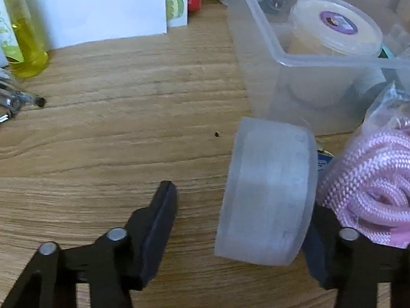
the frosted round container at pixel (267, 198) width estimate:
1.2 in
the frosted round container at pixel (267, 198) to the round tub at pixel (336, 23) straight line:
5.0 in
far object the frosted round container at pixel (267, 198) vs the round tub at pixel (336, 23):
the round tub
